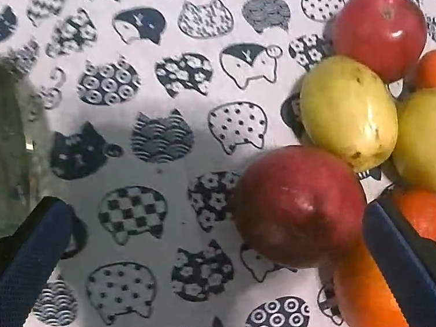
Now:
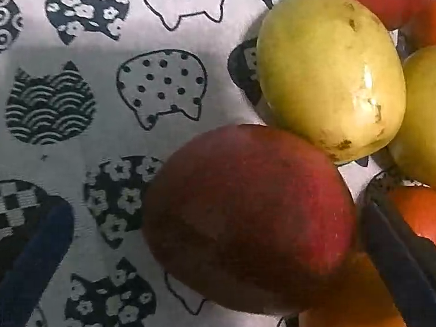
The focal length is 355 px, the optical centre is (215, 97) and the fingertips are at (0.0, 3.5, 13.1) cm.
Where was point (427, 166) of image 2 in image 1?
[417, 171]
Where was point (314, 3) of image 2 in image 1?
[335, 68]
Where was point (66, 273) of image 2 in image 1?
[174, 248]
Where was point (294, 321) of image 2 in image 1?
[331, 290]
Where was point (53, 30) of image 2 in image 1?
[162, 87]
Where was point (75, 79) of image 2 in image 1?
[179, 121]
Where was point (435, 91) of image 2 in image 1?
[418, 118]
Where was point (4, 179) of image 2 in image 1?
[131, 185]
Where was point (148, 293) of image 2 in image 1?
[228, 264]
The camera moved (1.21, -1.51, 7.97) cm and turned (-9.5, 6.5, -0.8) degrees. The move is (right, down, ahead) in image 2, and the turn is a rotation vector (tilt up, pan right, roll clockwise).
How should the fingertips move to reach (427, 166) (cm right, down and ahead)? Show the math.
Same point in image 1: (417, 171)
Lens distortion: too large to triangulate
Estimated depth ≈ 13.0 cm
Right of the camera ≈ 9.1 cm
Down from the camera ≈ 3.0 cm
From the fingertips = (right, down, depth) - fingertips = (9.1, 3.0, 13.0) - (0.0, 3.5, 13.1) = (9.1, -0.5, -0.1) cm
Between the fingers? no
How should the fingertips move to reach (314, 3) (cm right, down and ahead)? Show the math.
Same point in image 1: (335, 68)
Lens distortion: too large to triangulate
Estimated depth ≈ 12.9 cm
Right of the camera ≈ 3.8 cm
Down from the camera ≈ -3.6 cm
From the fingertips = (right, down, depth) - fingertips = (3.8, -3.6, 12.9) - (0.0, 3.5, 13.1) = (3.8, -7.1, -0.2) cm
Between the fingers? no
